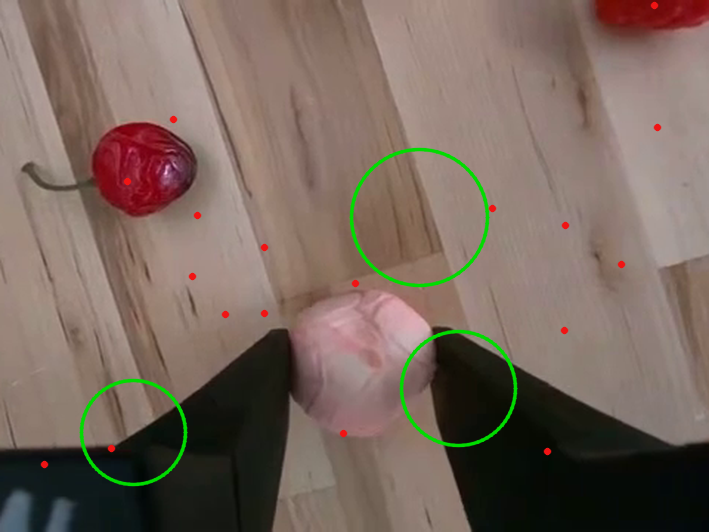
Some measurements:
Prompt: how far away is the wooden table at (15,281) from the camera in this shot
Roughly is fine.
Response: Around 5 inches.

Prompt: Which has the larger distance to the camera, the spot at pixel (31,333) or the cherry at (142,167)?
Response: It's the spot at pixel (31,333).

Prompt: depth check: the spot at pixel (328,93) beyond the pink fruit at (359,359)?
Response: Yes.

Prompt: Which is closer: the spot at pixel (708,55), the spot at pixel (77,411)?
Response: The spot at pixel (708,55) is nearer.

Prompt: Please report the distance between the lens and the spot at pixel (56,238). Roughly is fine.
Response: It's roughly 5 inches from the lens.

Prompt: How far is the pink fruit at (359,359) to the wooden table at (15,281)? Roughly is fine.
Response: 4 inches

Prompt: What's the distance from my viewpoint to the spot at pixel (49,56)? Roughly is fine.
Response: It's about 5 inches away.

